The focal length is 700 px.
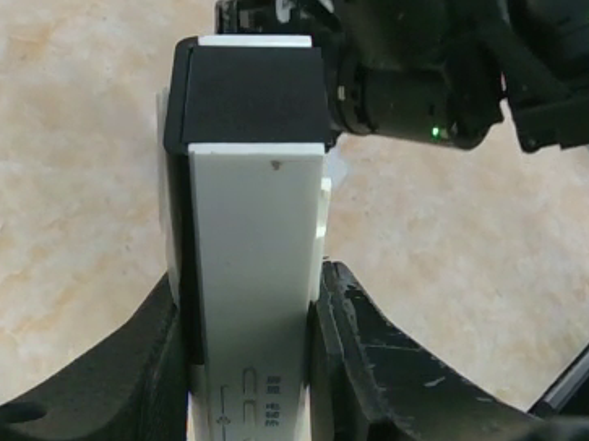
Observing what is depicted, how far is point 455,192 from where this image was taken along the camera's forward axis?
67.5cm

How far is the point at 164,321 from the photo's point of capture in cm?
11.3

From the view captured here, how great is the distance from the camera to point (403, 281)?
1.927 ft

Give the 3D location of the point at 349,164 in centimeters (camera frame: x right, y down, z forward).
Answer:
(4.8, -5.0, 62.6)

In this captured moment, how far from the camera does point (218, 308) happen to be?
111 mm

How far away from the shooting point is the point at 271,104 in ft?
0.32

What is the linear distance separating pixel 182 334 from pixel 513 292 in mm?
578

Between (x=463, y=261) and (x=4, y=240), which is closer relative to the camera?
(x=4, y=240)

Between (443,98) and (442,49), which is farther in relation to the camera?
(443,98)

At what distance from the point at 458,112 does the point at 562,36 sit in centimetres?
5.7

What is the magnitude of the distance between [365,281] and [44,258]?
0.25 m

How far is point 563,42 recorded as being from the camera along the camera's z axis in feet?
1.00

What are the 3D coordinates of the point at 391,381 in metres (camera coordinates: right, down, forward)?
(0.013, 0.021, 0.094)

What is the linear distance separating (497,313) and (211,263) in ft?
1.81

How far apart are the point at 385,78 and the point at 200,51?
0.25 meters

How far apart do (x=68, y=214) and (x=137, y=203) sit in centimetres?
5.1

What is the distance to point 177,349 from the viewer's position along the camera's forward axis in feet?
0.33

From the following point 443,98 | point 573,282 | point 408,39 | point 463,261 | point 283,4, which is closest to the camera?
point 408,39

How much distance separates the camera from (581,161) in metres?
0.81

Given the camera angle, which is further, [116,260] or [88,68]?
[88,68]

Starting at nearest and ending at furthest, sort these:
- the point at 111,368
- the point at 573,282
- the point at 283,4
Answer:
the point at 111,368
the point at 283,4
the point at 573,282

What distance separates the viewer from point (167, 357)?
10.0cm

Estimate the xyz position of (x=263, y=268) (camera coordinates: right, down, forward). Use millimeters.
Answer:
(-5, 7, 105)
